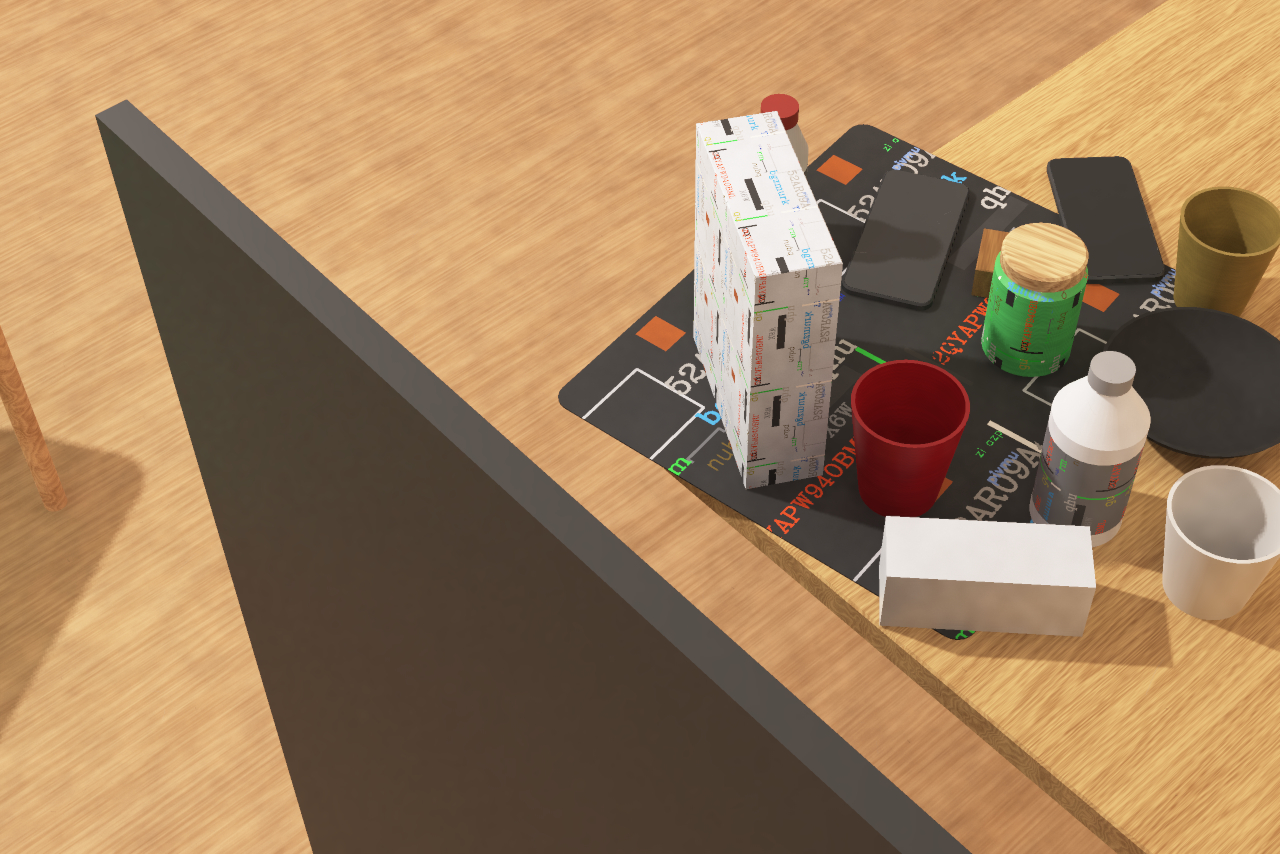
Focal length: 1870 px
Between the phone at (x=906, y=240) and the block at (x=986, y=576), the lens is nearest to the block.
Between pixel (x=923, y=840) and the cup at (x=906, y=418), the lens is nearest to pixel (x=923, y=840).
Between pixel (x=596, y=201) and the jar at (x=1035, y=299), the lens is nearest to the jar at (x=1035, y=299).
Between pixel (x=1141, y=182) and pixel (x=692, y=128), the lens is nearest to pixel (x=1141, y=182).
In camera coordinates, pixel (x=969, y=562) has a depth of 1.27 m.
